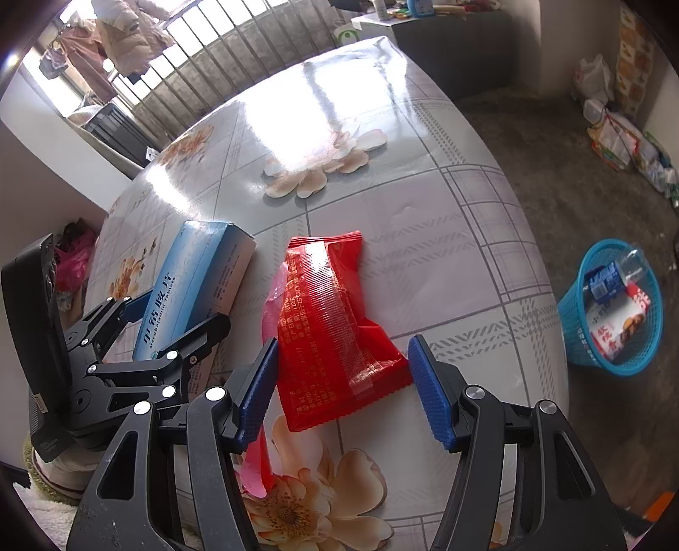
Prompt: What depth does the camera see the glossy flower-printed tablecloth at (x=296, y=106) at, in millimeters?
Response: 273 mm

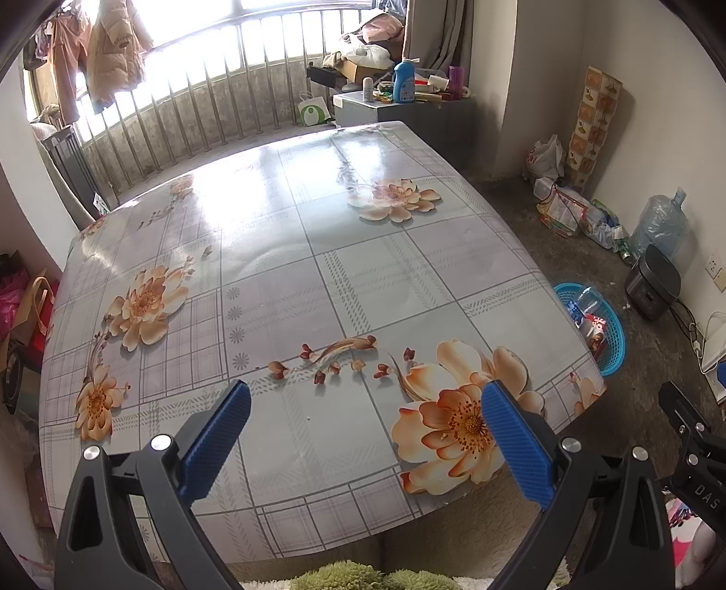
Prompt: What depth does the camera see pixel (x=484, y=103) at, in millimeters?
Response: 1075 mm

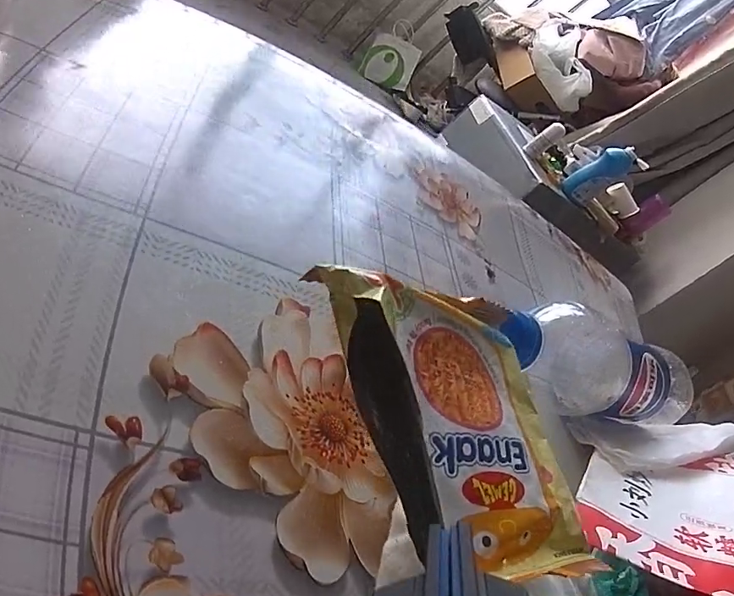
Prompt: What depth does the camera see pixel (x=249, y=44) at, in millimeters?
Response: 366 mm

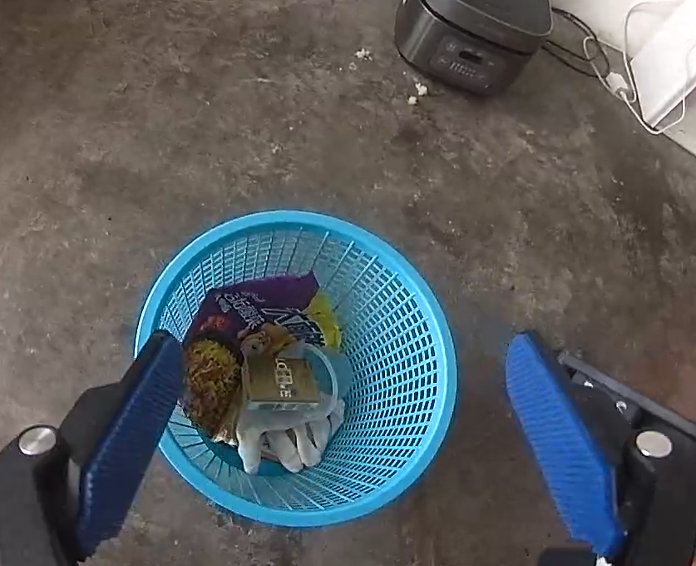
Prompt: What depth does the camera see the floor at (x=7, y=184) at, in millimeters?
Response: 563 mm

